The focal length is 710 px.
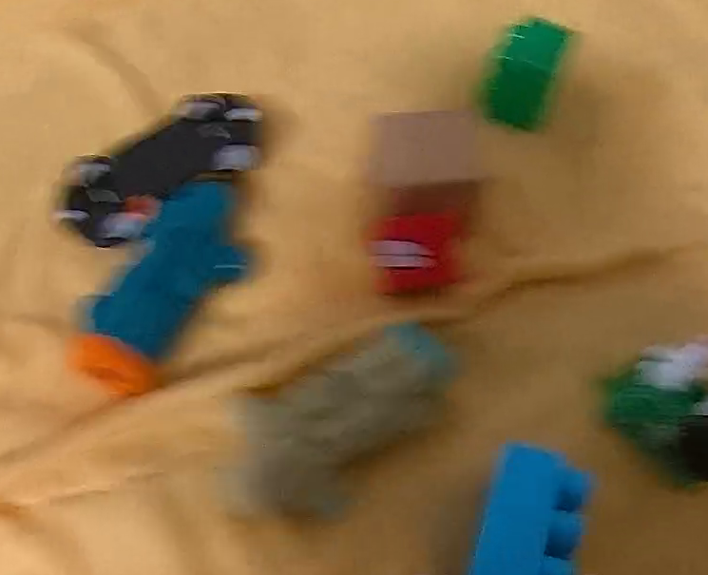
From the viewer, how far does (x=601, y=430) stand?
0.177 meters

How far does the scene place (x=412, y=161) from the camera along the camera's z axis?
0.188 m

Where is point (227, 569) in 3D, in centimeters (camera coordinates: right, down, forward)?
(-3.0, 6.0, 14.6)

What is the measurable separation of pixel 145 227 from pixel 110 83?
0.218 feet

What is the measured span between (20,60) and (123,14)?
0.040 meters

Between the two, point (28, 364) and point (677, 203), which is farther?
point (677, 203)

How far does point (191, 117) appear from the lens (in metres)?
0.197

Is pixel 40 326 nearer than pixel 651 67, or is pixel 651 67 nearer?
pixel 40 326

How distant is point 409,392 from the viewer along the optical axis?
0.531ft

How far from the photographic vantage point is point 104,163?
0.615ft

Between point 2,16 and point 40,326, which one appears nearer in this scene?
point 40,326

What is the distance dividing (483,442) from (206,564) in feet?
0.242

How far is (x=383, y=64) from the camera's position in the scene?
0.776 feet

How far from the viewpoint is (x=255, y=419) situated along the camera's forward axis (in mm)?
156

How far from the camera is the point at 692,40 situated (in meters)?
0.284

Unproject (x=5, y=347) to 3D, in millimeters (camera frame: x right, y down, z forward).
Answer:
(-91, 11, 167)

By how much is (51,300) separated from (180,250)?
38 mm

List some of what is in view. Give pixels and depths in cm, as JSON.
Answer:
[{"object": "blue brick", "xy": [521, 559], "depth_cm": 12.0}]
